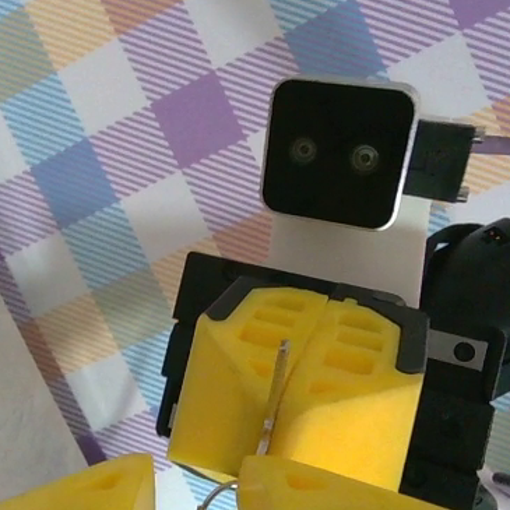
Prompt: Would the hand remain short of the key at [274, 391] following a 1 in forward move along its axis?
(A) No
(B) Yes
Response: (A)

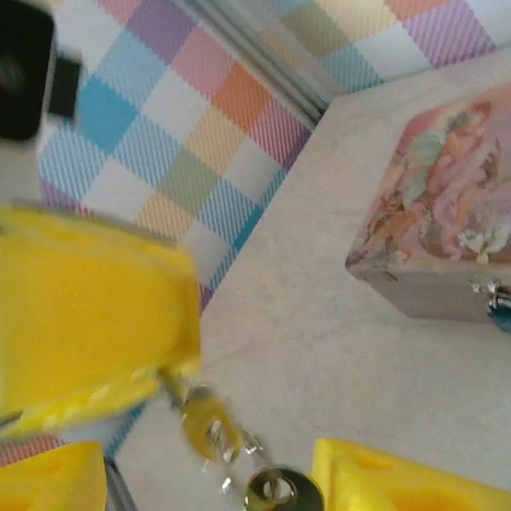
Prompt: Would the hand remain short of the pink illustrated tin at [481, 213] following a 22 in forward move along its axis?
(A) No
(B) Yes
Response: (A)

